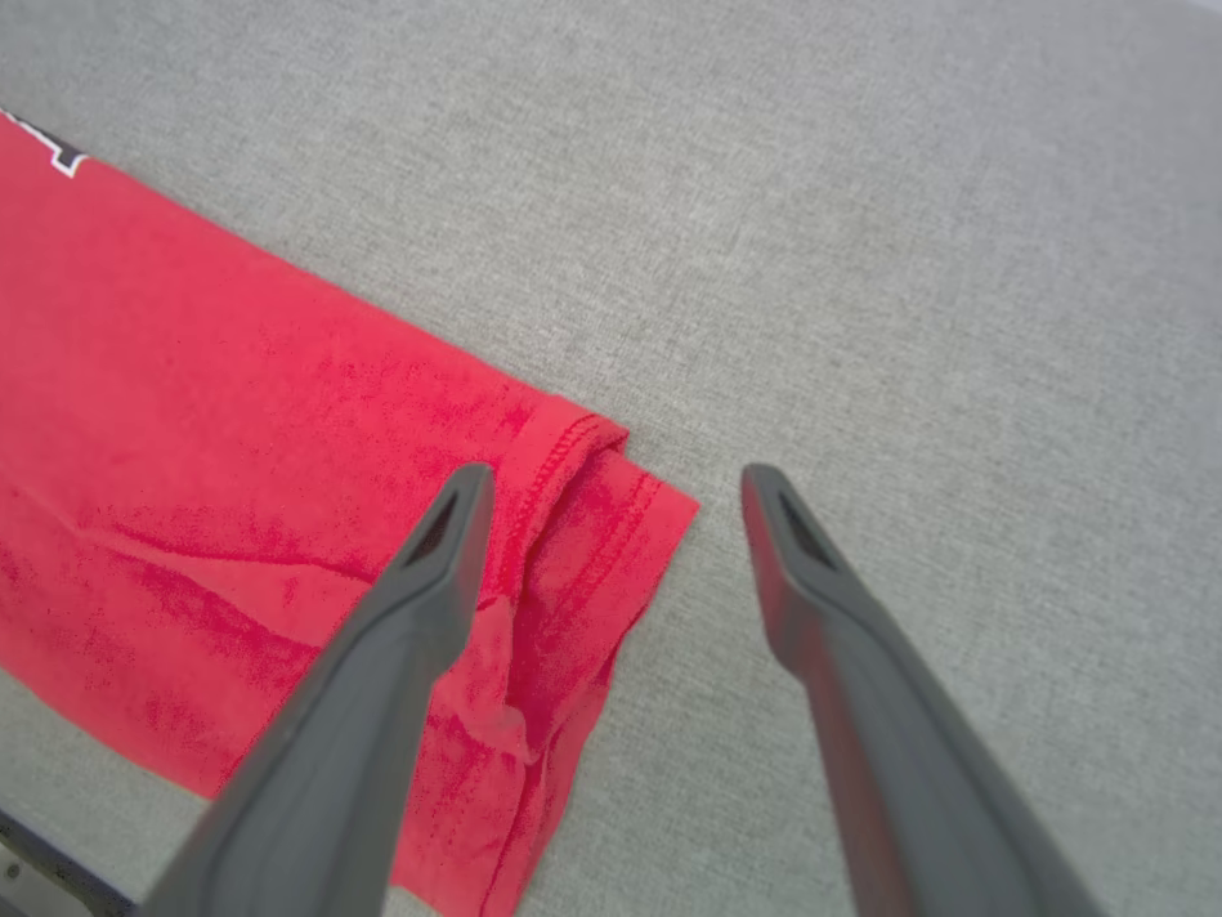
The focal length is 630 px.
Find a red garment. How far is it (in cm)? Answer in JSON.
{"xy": [130, 438], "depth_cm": 18.6}
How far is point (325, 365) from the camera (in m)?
0.190
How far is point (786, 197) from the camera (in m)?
0.216
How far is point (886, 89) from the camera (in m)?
0.234
